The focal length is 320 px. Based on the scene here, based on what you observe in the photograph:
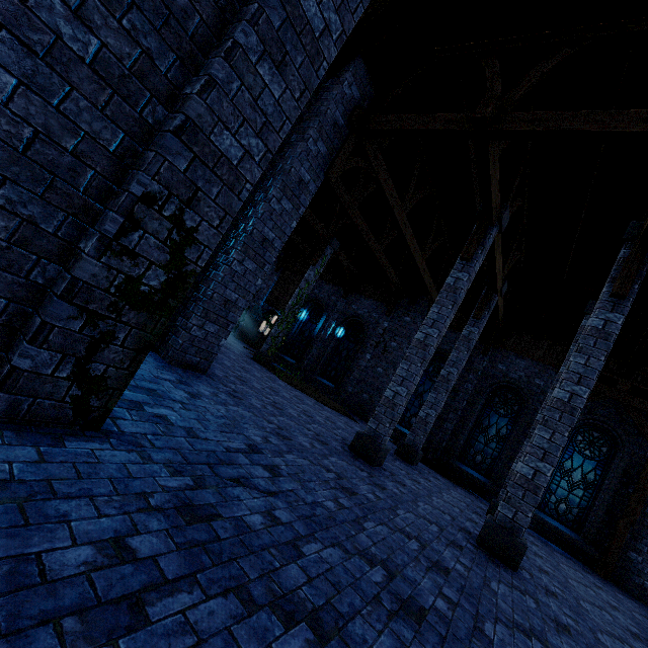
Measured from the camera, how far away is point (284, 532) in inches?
117

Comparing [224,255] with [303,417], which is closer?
[224,255]

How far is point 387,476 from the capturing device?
7340 mm

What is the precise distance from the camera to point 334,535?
3428 mm

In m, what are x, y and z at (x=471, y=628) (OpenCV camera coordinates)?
(1.43, 2.95, 3.14)

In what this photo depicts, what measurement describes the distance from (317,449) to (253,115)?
5512 mm

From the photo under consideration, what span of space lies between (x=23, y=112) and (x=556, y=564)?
40.9ft

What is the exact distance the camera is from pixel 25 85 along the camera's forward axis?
2033 mm

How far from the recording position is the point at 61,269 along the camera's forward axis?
2492 mm

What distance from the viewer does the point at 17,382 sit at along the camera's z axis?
90.8 inches

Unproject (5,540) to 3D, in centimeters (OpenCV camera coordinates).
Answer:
(-156, 106, 159)

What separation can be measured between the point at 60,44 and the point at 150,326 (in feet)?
6.54

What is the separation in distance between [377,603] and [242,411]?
12.7 feet

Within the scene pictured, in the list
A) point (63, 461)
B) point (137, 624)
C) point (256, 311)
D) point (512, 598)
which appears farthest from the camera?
point (256, 311)

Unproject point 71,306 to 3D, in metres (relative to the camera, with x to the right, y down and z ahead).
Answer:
(-1.86, -0.13, 2.38)

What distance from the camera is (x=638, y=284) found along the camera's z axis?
21.1 ft

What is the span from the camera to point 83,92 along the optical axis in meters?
2.24

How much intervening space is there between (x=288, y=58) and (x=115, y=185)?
6.25 feet

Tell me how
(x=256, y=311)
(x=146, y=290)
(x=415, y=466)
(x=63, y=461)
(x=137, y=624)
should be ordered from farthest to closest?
(x=256, y=311) → (x=415, y=466) → (x=146, y=290) → (x=63, y=461) → (x=137, y=624)

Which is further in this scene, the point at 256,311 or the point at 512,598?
the point at 256,311

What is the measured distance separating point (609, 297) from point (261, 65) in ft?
24.7

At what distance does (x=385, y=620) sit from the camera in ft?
8.41
